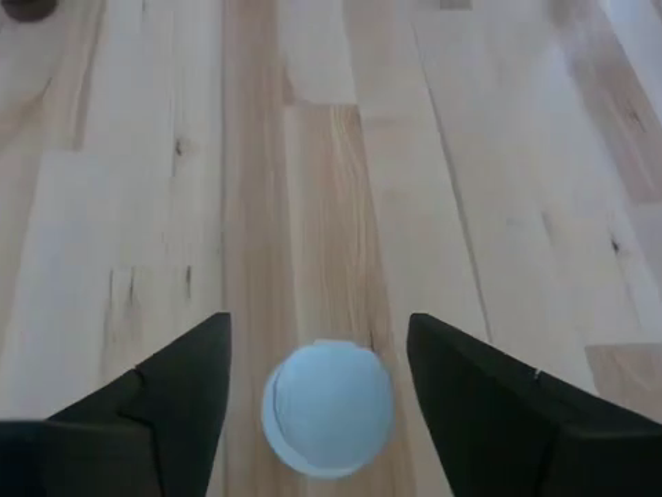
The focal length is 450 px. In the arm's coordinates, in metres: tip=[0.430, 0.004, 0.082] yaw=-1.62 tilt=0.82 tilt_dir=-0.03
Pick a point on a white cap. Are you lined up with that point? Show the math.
White cap: pixel (327, 406)
Going straight down, the gripper lands at: (315, 394)
Offset right in the picture ≈ -0.001 m
Offset up in the picture ≈ -0.019 m
Picture right, in the arm's axes = (cos(yaw), sin(yaw)) = (cos(-1.62), sin(-1.62)) = (-0.049, -0.999)
Picture up, in the arm's axes = (-sin(yaw), cos(yaw)) = (0.999, -0.049)
Move = offset right × picture right + offset up × picture up = -0.001 × (-0.049, -0.999) + (-0.019) × (0.999, -0.049) = (-0.019, 0.002) m
Goal = tip + move = (0.430, 0.004) + (-0.019, 0.002) = (0.411, 0.006) m
Distance to move = √((-0.019)² + 0.002²) = 0.019 m
Lined up (within 0.02 m)? 0.019 < 0.02, so yes
